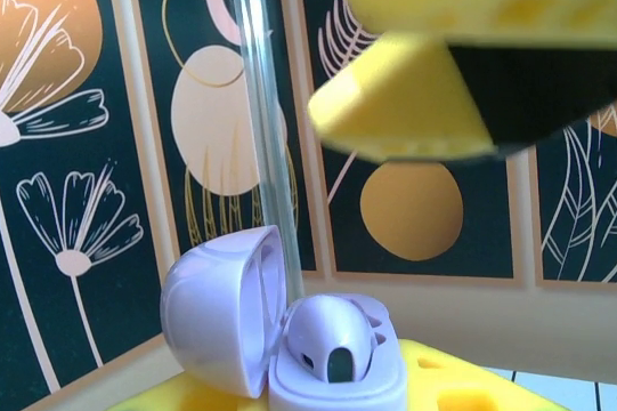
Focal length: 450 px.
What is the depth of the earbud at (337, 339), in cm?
6.6
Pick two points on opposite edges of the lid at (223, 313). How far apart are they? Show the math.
Real size ≈ 2.4 cm
Endpoints: (223, 236), (223, 391)
Size in pixels = 391 - 236 = 155 px
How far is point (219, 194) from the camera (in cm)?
74.6
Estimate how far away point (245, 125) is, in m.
0.809
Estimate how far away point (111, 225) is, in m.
0.570
